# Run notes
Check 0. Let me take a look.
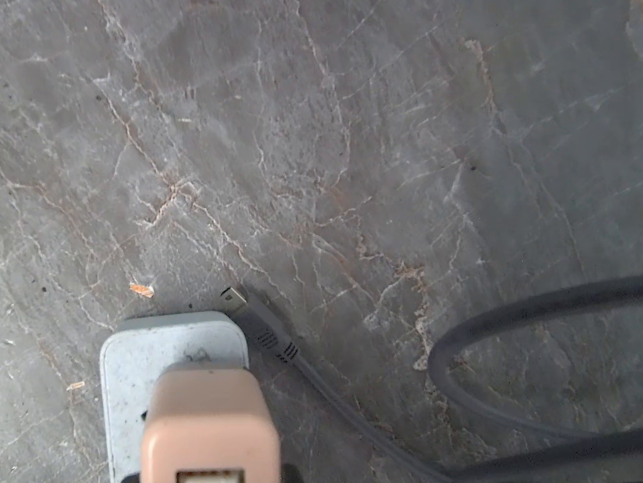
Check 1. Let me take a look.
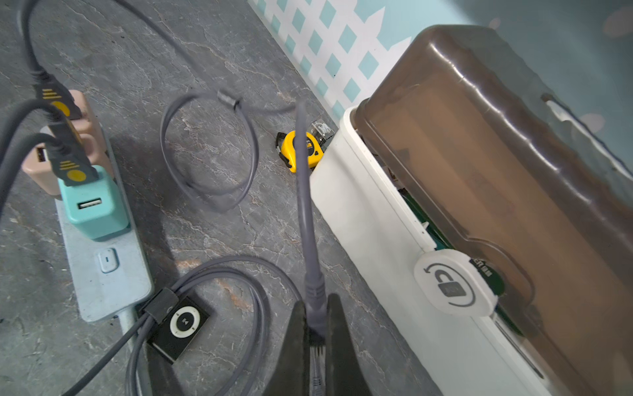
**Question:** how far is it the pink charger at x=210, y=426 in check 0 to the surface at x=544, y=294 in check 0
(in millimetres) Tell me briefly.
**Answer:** ~152 mm

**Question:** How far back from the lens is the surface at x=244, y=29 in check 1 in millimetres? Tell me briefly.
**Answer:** Depth: 422 mm.

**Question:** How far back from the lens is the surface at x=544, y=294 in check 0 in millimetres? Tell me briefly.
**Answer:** Around 192 mm.

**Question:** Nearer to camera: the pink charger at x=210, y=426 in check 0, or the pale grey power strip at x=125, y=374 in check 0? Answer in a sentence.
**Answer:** Pretty sure it's the pink charger.

